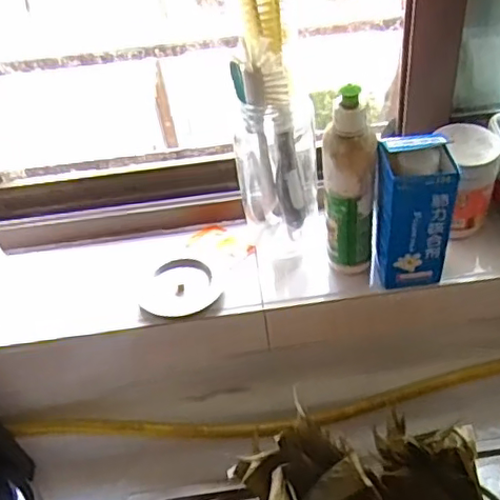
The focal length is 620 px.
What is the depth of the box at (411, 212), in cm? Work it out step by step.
Edge pixels: (419, 134), (412, 286)
Actual span ≈ 13.3 cm
Span in the image = √((419 − 412)² + (286 − 134)²) = 152 px
Depth = focal length × actual span / span in the image = 620 × 13.3 / 152 = 54.2 cm
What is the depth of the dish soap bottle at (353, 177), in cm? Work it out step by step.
Edge pixels: (349, 83), (349, 273)
Actual span ≈ 16.6 cm
Span in the image = 273 − 83 = 190 px
Depth = focal length × actual span / span in the image = 620 × 16.6 / 190 = 54.2 cm
